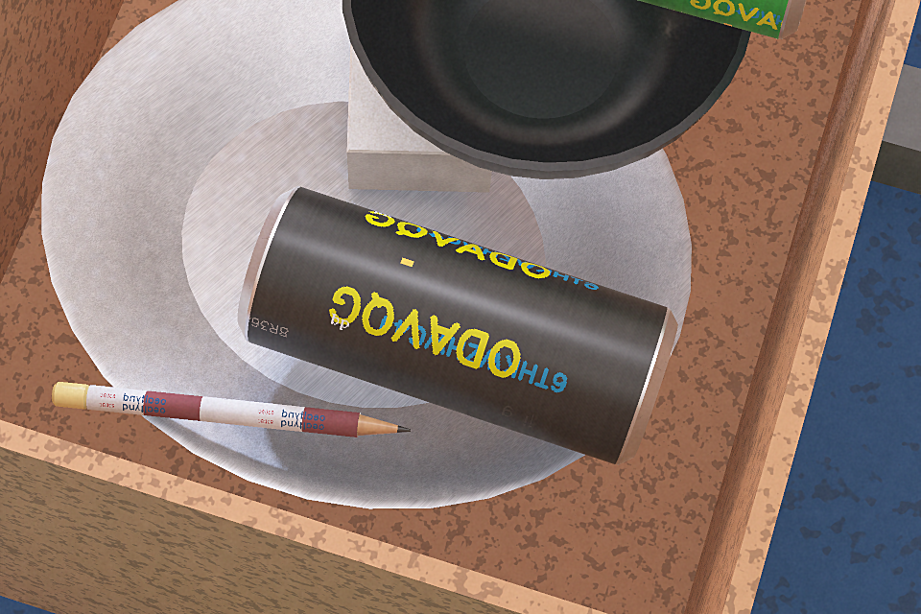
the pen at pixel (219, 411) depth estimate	673mm
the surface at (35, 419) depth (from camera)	806mm
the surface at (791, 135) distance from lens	855mm
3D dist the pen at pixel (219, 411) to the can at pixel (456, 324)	80mm
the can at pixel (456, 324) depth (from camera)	664mm
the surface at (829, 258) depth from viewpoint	600mm
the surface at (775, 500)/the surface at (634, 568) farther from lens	The surface at (634, 568)
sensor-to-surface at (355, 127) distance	735mm
